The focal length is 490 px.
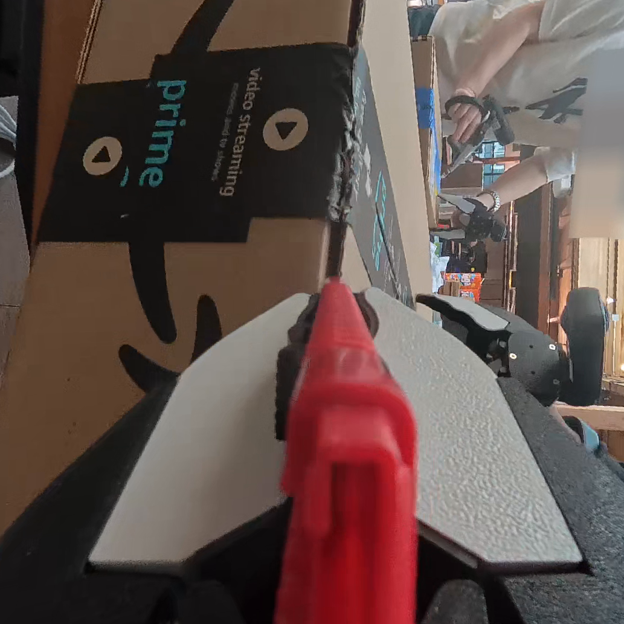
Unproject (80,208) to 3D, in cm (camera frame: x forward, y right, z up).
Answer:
(20.5, -9.3, 4.2)

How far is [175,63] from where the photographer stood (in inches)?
8.50

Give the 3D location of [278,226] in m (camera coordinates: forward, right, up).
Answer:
(0.178, -0.011, 0.030)

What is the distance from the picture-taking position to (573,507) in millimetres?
67

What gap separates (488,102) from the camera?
127.0 cm

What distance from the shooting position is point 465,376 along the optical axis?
94 mm

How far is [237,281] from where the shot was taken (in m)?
0.177

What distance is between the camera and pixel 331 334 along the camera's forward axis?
0.076m

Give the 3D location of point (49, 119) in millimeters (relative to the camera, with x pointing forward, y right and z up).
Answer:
(252, -128, 94)

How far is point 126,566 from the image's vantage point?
0.206 feet

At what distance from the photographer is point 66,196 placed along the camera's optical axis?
0.209m

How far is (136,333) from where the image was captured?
183 millimetres
